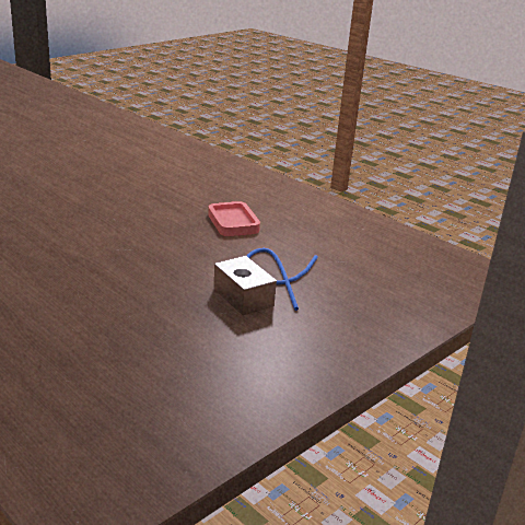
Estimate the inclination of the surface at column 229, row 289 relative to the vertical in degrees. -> 0
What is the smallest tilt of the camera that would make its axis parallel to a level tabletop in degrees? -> 28
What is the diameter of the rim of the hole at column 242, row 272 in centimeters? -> 2.5
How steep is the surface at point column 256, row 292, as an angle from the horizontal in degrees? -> 89
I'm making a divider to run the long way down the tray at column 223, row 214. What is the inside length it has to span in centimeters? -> 8.0
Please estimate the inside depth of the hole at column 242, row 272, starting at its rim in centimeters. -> 1.0
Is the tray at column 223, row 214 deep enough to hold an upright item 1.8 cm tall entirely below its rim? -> Nope.
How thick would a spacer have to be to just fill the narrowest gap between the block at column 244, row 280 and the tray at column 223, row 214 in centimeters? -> 14.0
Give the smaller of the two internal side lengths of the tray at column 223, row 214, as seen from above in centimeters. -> 5.2
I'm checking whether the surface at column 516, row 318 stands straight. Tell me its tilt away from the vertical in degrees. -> 0
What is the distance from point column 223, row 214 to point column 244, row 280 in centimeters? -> 27.5
